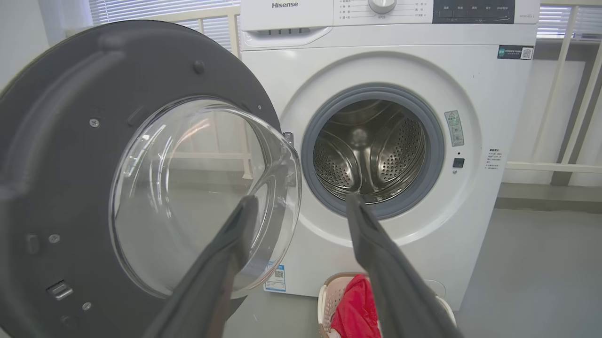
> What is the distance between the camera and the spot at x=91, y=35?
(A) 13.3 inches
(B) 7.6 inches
(B) 7.6 inches
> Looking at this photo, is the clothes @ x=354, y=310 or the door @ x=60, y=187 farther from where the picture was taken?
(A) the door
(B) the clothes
(B) the clothes
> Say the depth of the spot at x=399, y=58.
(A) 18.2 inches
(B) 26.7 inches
(A) 18.2 inches
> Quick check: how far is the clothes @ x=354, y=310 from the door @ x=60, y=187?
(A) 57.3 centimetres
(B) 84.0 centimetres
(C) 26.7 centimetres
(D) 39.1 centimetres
(A) 57.3 centimetres
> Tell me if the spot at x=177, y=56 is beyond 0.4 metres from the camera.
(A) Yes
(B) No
(B) No
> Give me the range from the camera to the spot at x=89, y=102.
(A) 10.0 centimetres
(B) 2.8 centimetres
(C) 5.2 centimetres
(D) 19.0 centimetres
(D) 19.0 centimetres
